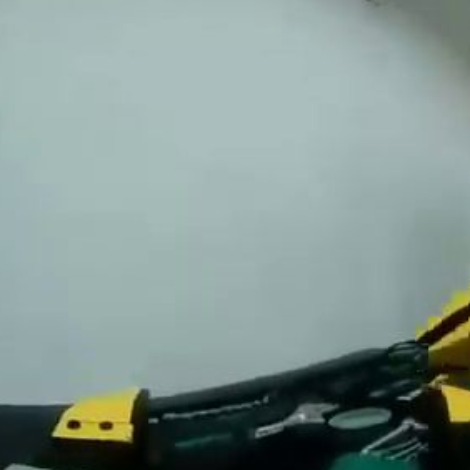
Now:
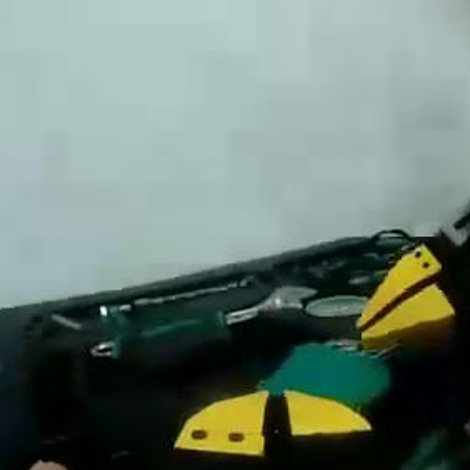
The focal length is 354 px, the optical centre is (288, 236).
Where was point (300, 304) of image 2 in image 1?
[323, 418]
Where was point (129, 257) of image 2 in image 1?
[150, 371]
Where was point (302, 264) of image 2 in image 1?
[322, 379]
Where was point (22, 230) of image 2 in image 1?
[45, 335]
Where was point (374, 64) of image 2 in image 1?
[380, 178]
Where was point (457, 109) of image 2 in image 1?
[462, 211]
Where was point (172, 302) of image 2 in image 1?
[200, 417]
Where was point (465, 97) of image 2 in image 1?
[469, 198]
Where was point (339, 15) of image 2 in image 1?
[344, 133]
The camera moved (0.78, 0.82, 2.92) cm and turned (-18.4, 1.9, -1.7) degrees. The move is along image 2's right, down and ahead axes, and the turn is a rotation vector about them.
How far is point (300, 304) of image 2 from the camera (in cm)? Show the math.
In image 1: (323, 418)
Lens distortion: too large to triangulate
Depth ≈ 29.5 cm
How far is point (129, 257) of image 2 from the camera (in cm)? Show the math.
In image 1: (150, 371)
Lens distortion: too large to triangulate
Depth ≈ 58.8 cm
